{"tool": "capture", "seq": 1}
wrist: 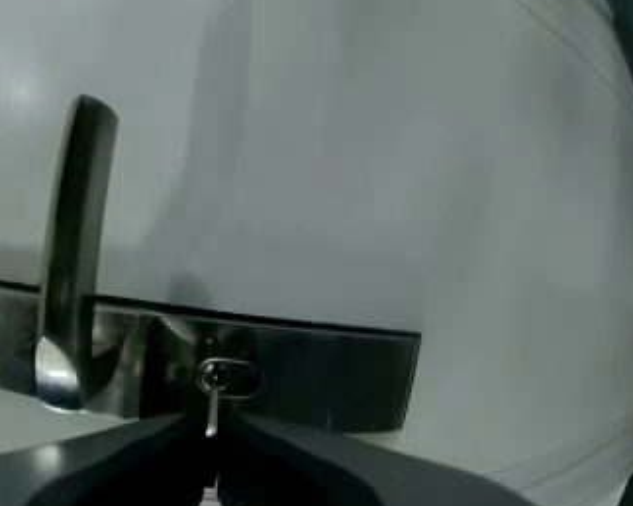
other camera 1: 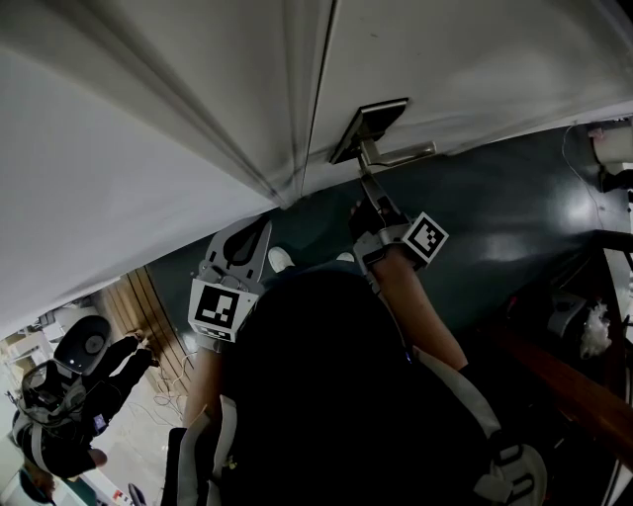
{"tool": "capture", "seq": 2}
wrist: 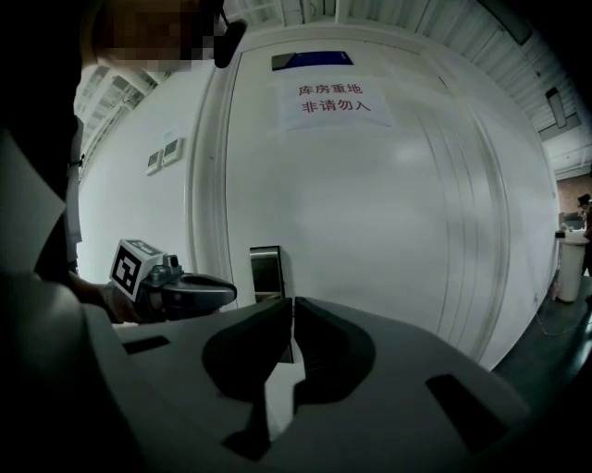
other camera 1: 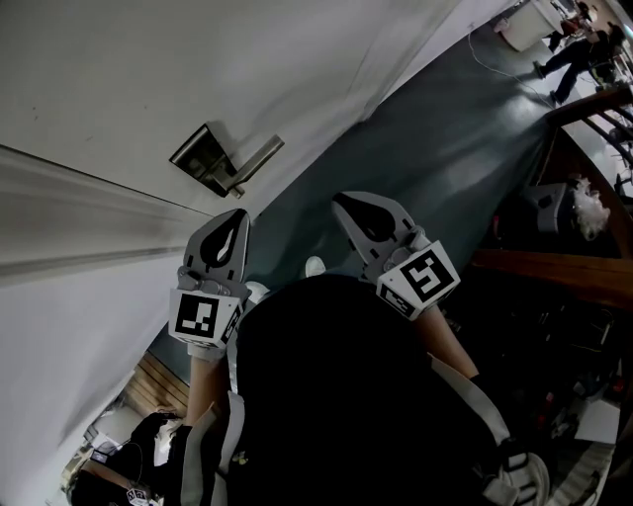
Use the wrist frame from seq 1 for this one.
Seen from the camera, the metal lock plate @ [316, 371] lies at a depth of 16.9 cm.
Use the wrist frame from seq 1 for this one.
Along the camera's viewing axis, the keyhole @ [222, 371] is 14.7 cm out.
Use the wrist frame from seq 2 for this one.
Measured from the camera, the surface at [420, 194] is 26.9 cm away.
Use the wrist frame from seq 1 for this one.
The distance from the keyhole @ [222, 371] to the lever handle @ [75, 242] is 10.2 cm.
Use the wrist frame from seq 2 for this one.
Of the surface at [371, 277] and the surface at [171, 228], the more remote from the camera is the surface at [171, 228].
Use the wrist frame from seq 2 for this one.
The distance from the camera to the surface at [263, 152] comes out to 31.1 cm.
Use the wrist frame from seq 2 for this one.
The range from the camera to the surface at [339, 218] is 29.3 cm.
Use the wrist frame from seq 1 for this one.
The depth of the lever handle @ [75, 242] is 8.3 cm.
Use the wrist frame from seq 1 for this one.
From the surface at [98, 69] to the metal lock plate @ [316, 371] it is 24.0 cm.
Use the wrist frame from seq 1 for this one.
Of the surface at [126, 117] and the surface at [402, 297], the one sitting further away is the surface at [402, 297].
